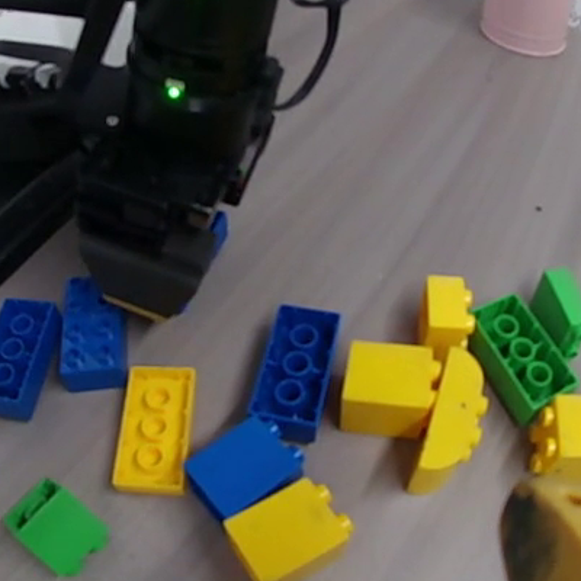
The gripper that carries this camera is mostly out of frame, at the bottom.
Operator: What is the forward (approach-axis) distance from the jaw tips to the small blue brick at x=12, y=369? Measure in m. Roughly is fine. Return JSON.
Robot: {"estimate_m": 0.17}
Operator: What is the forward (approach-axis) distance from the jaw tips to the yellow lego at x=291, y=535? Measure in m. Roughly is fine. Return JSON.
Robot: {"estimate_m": 0.08}
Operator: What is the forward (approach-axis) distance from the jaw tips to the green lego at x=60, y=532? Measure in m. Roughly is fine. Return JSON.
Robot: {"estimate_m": 0.09}
